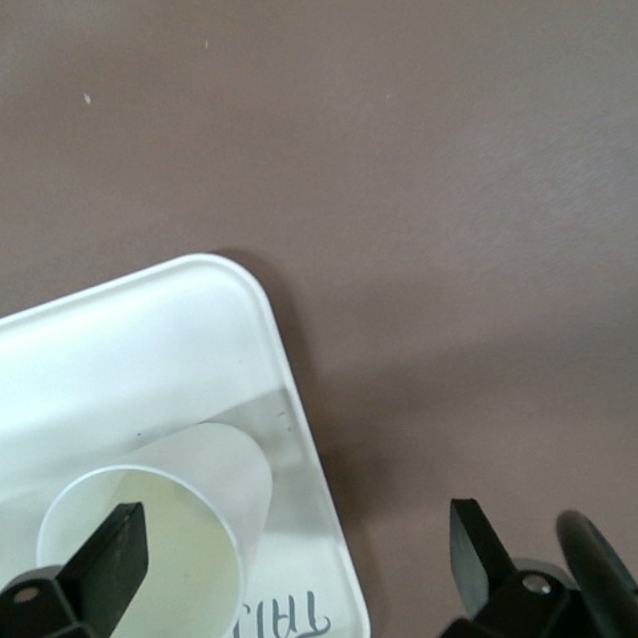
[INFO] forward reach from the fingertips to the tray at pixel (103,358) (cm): 10
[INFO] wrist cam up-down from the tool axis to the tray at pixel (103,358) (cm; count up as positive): 3
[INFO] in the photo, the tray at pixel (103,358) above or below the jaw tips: above
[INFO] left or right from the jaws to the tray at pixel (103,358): left
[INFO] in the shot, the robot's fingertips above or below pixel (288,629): above
